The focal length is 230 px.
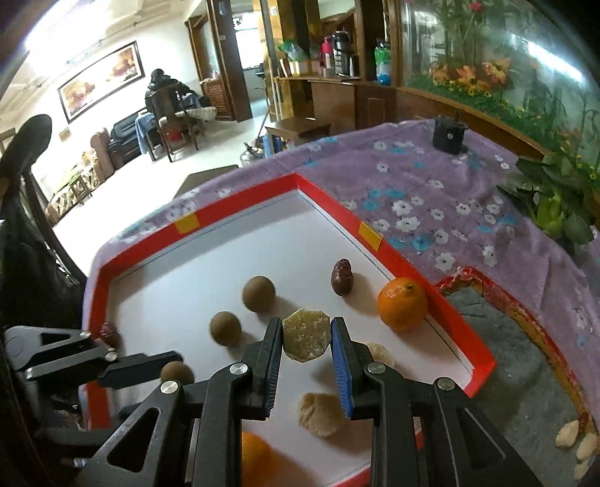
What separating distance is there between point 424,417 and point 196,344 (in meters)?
0.151

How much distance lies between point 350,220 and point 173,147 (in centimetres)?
345.9

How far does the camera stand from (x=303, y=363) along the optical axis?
5.37 inches

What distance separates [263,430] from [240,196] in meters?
0.216

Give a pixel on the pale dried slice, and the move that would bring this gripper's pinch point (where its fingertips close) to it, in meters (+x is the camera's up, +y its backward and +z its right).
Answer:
(321, 414), offset (-0.041, 0.026, 0.009)

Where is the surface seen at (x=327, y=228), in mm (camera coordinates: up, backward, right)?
(36, -215, 24)

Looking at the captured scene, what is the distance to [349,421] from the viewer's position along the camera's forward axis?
0.110m

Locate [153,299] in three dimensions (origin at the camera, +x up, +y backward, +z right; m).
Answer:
(-0.031, -0.182, -0.138)

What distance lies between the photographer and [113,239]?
0.815 feet

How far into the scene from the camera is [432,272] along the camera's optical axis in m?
0.175

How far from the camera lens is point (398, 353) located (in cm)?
13.3

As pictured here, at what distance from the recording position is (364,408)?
0.205 ft

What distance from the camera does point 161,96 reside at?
170.6 cm

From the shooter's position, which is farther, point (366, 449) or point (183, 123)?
point (183, 123)

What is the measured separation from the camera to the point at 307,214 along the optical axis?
231mm

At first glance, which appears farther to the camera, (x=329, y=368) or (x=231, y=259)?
(x=231, y=259)

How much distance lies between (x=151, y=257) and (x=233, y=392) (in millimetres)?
214

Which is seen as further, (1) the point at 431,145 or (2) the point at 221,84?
(2) the point at 221,84
